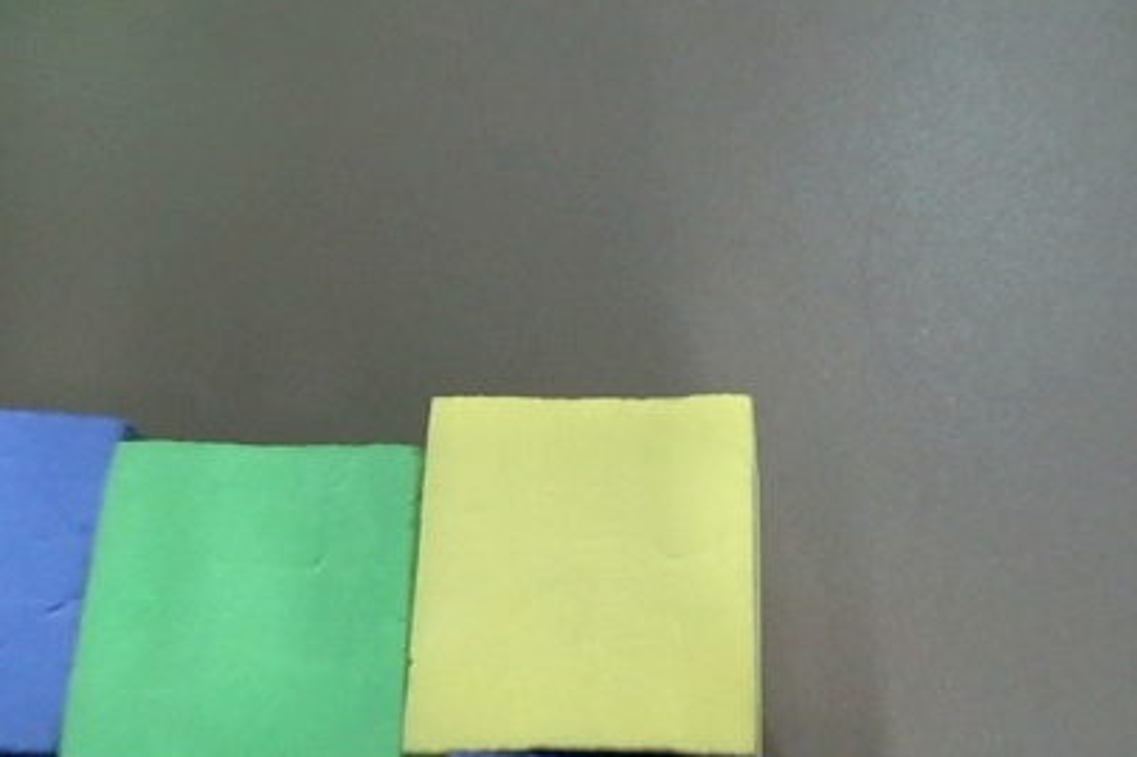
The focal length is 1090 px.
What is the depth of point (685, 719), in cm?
17.6
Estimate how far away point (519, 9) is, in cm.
29.6
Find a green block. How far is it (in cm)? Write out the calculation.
Location: (243, 648)
Edges: (85, 610), (405, 615)
Apparent span = sqrt((405 - 85)**2 + (615 - 610)**2) = 320 px
True span ~ 5.5 cm
Distance from the camera = focal length * true span / apparent span = 1090 * 5.5 / 320 = 18.7 cm
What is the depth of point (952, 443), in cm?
25.1
